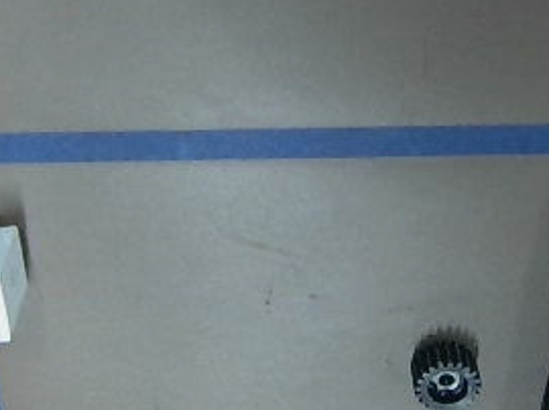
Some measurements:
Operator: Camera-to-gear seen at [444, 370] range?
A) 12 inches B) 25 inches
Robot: A)
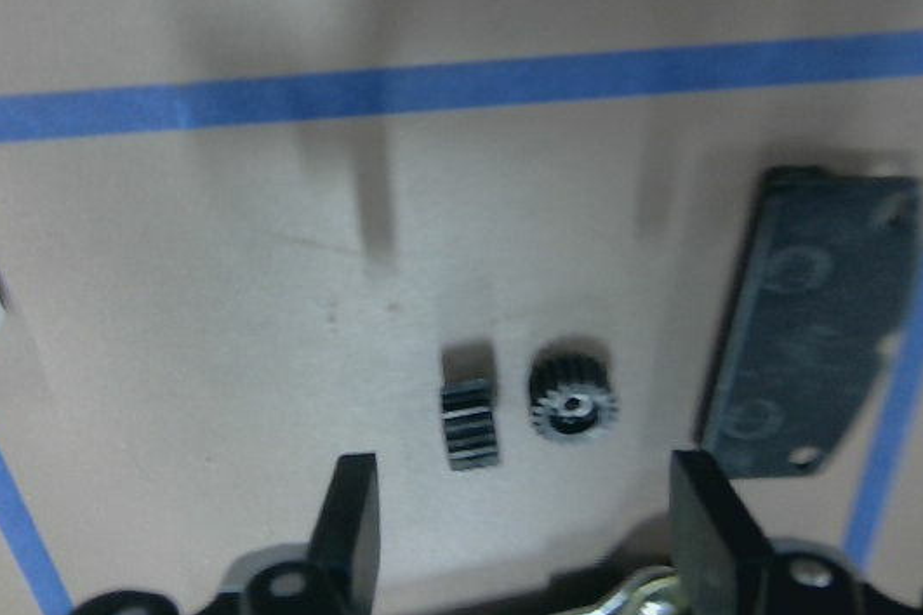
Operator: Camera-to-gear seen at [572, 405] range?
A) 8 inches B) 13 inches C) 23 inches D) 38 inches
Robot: A)
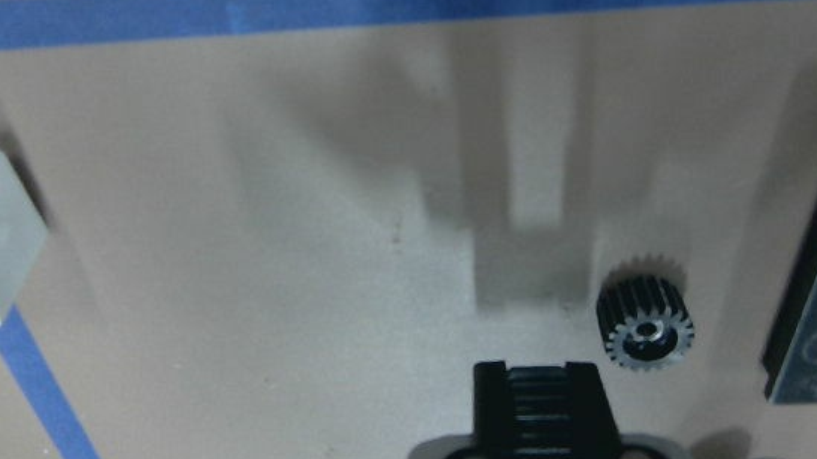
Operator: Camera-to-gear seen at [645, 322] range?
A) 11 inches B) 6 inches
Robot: B)
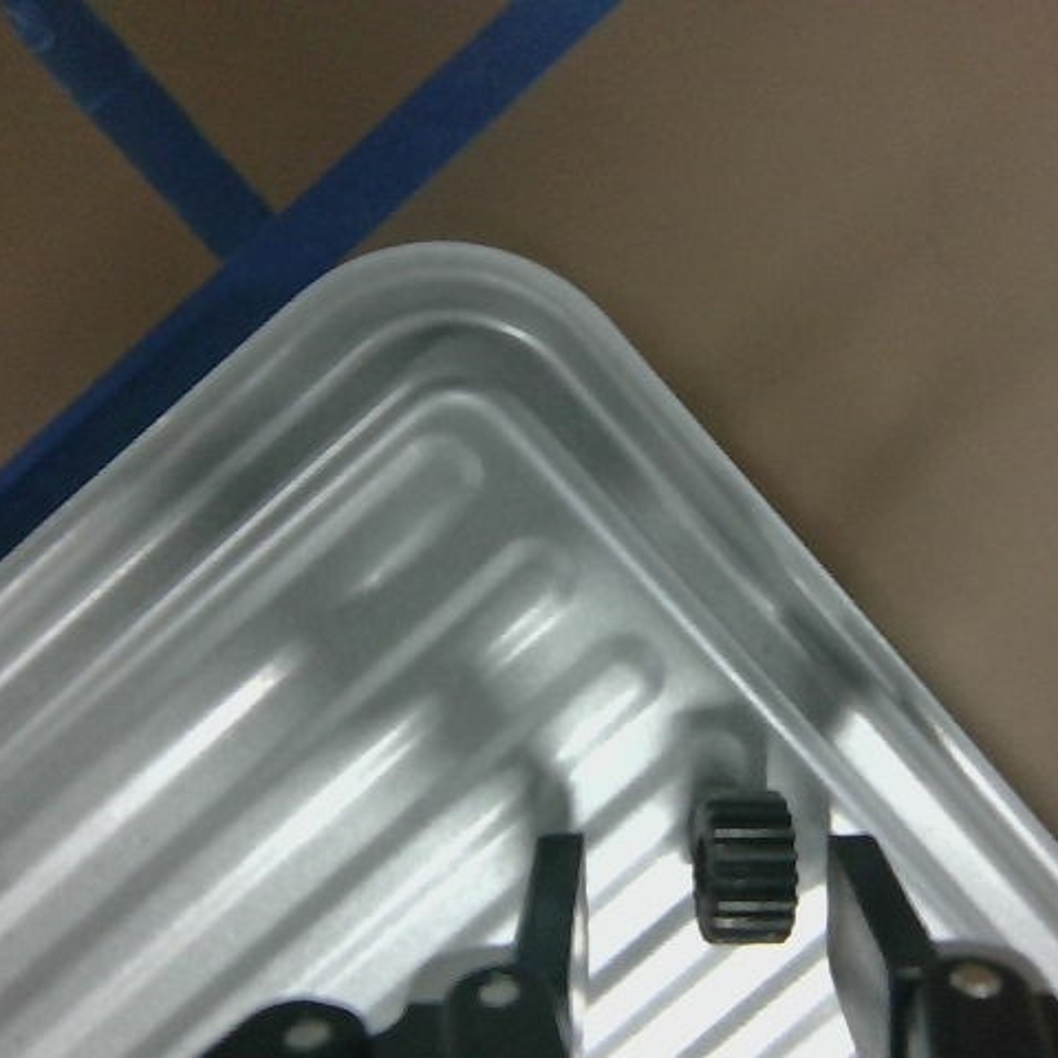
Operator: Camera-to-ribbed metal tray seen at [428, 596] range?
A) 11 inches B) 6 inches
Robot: B)
